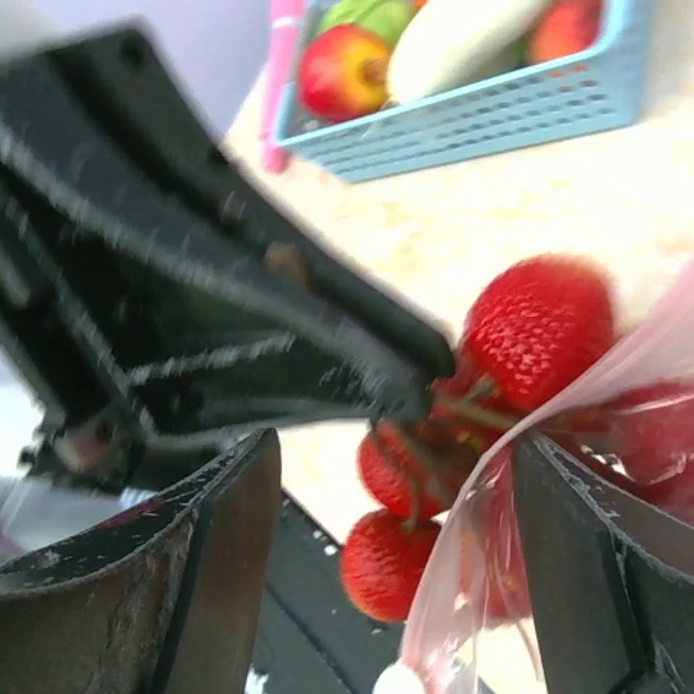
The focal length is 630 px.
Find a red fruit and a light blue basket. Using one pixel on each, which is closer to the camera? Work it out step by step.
Red fruit: pixel (383, 555), depth ≈ 19.0 cm
Light blue basket: pixel (571, 97), depth ≈ 39.6 cm
Comparison: 19.0 < 39.6
Answer: red fruit
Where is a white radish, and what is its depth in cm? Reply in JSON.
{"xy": [460, 32], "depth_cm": 39.7}
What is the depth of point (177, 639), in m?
0.081
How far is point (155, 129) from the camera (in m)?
0.154
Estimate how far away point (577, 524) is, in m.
0.094
